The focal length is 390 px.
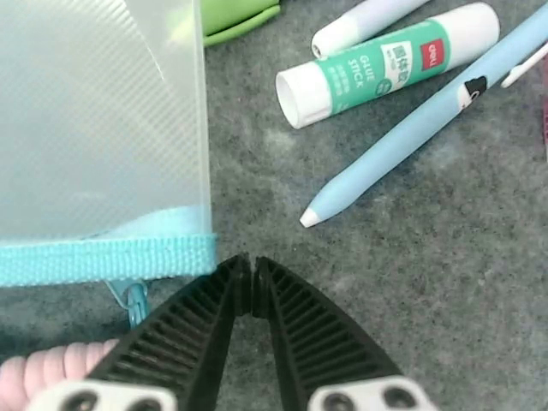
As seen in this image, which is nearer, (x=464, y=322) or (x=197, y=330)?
(x=197, y=330)

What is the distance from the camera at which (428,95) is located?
15.5 cm

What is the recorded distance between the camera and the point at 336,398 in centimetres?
7.5

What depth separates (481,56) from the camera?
0.522 feet

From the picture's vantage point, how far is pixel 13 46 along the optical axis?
123 mm

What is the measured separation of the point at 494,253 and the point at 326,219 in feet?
0.228

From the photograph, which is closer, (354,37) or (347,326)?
(347,326)

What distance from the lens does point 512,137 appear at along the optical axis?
0.518 ft

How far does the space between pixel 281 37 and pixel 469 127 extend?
0.271 feet

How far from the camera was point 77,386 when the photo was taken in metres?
0.074

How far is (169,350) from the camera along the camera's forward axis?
0.294 feet

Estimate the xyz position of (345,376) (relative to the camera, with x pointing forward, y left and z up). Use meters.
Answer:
(0.084, -0.014, -0.037)

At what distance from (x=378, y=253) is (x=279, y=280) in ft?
0.149

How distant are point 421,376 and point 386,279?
0.038 metres

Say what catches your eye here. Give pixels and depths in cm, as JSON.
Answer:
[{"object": "glue stick", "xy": [390, 58], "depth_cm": 14.6}]

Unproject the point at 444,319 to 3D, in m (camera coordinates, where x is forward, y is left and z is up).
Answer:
(0.148, -0.062, -0.044)

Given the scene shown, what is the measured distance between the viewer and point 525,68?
158 millimetres

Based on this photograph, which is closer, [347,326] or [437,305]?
[347,326]
